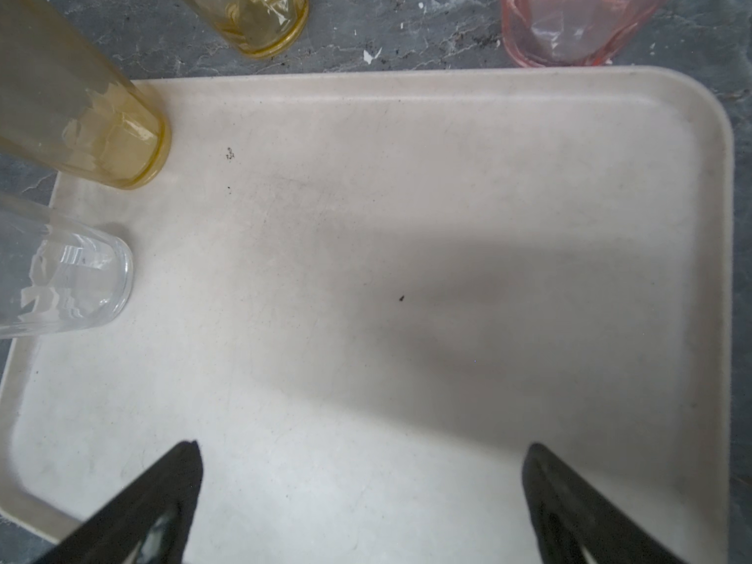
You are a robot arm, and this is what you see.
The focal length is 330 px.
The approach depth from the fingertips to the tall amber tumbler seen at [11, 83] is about 11 cm.
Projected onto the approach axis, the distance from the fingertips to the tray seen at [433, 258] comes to 9 cm.
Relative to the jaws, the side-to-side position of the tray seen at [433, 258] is 4 cm right.
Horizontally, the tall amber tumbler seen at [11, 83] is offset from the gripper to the left.
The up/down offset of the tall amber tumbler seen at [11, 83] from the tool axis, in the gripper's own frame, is 9 cm up.
